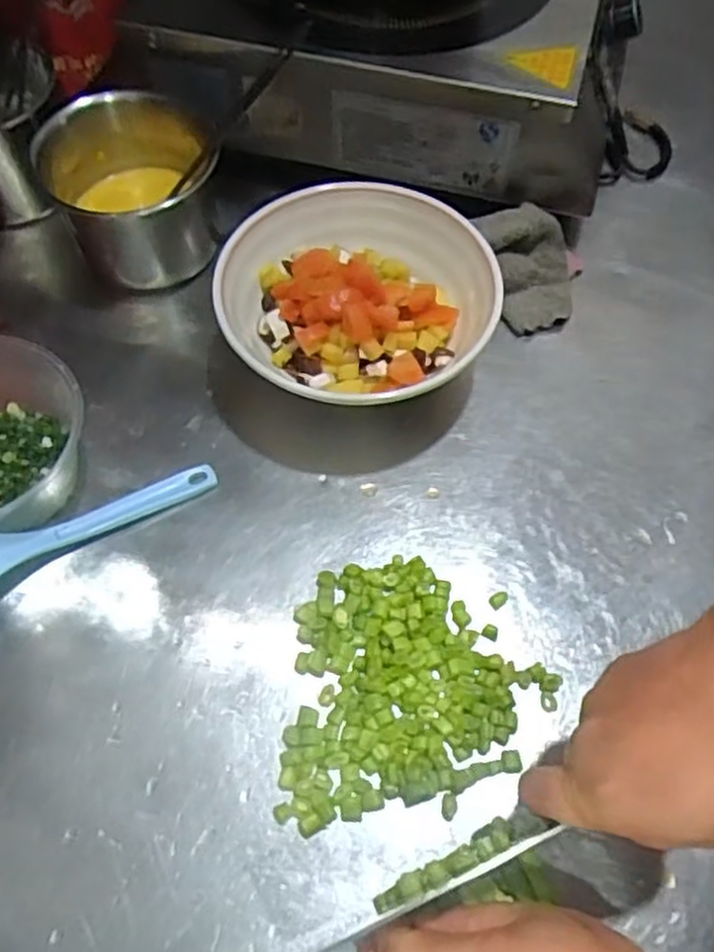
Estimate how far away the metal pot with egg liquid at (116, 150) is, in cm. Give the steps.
Opposite edges: (124, 89), (125, 290)
True span ≈ 16.1 cm
Span in pixels = √((125 − 124)² + (290 − 89)²) = 201 px
Focal length ≈ 730 px
Distance = focal length × true span ÷ span in pixels = 730 × 16.1 ÷ 201 = 58.5 cm
